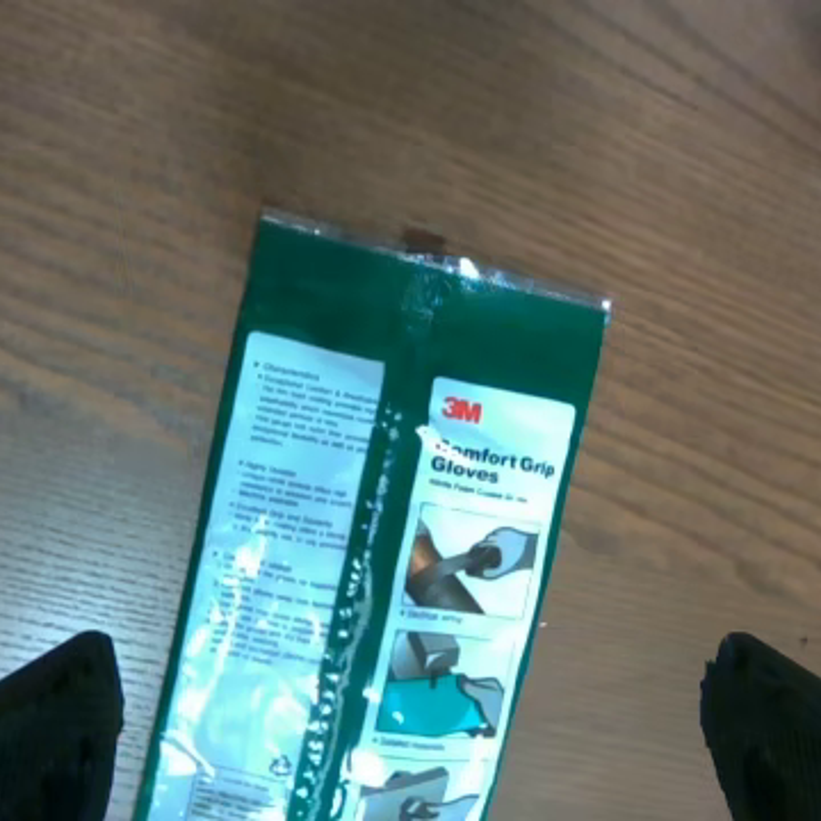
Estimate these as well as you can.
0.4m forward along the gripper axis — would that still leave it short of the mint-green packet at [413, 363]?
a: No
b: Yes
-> a
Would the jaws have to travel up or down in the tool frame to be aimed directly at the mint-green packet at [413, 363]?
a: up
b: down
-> b
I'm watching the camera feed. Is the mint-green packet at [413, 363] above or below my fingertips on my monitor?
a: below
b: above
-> b
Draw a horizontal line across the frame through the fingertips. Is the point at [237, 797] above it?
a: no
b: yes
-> a
